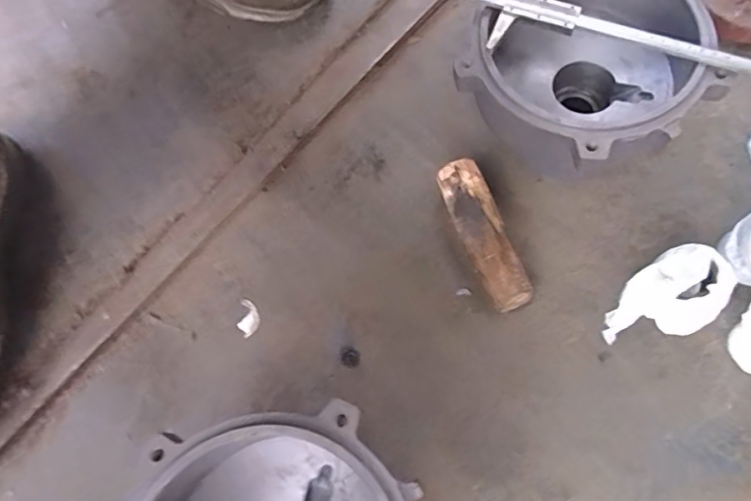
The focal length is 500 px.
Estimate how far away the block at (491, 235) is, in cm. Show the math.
Opposite edges: (450, 161), (515, 308)
Actual size ≈ 14.7 cm
Size in pixels = √((515 - 450)² + (308 - 161)²) = 161 px
Distance = focal length × actual size / size in pixels = 500 × 14.7 / 161 = 45.7 cm
